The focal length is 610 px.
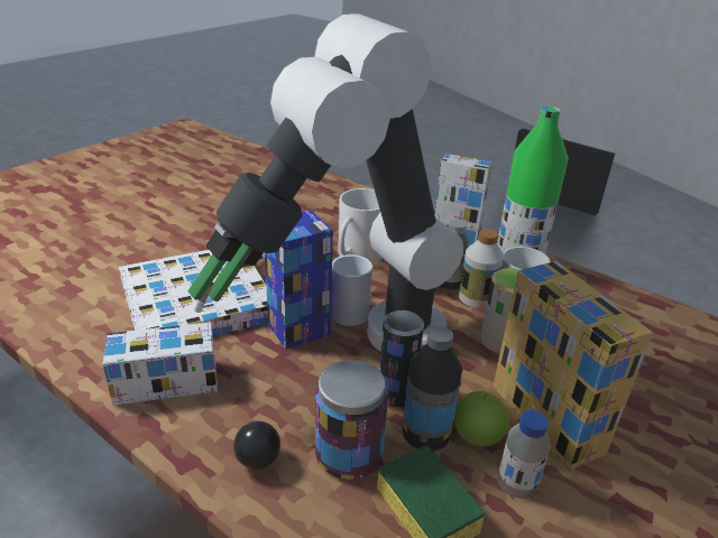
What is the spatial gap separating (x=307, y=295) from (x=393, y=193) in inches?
8.54

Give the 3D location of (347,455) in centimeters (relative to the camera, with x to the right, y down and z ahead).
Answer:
(-1.4, 21.7, 70.9)

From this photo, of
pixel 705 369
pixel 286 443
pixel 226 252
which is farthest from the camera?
pixel 705 369

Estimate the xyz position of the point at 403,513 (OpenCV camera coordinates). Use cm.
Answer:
(4.9, 27.2, 68.0)

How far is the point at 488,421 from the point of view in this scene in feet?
2.47

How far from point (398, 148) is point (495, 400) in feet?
1.11

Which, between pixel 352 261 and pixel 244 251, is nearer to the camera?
pixel 244 251

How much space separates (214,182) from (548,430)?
0.95m

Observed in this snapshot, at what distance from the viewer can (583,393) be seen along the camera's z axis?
2.326 ft

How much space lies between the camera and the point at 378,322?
3.098 ft

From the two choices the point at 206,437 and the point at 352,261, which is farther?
the point at 352,261

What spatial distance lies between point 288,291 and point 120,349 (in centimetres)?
23.7

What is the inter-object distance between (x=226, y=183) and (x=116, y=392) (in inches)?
27.89

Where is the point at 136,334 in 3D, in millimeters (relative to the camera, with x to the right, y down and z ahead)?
(-303, 89, 834)

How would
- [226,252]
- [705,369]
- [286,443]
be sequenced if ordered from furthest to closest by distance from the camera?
[705,369] → [286,443] → [226,252]

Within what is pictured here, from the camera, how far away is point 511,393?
845 millimetres

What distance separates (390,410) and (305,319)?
0.628 ft

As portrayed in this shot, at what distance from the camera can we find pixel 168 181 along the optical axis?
4.651 ft

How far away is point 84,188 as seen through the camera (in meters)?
1.37

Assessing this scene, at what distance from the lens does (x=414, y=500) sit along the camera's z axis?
2.207 feet

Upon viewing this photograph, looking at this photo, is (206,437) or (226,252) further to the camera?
(206,437)

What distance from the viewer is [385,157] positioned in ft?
2.44

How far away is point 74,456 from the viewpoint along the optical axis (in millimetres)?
1575
